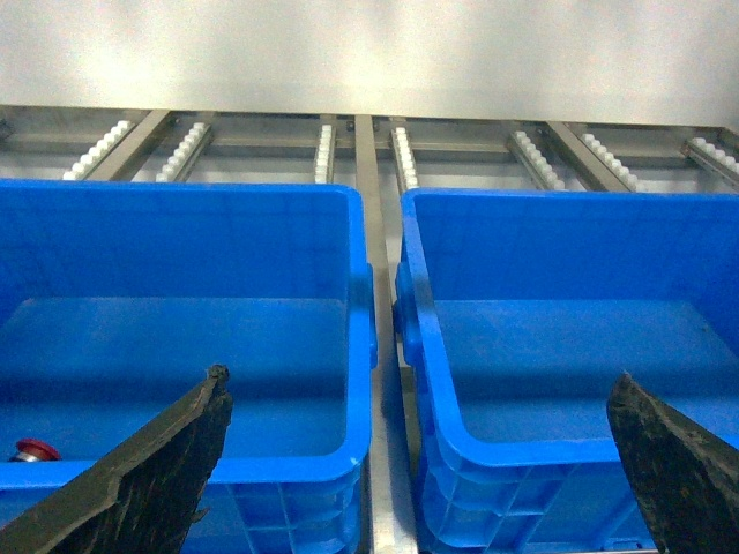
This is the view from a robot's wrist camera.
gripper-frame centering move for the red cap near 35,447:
30.7 cm to the left, 25.1 cm down
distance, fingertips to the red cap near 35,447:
44.3 cm
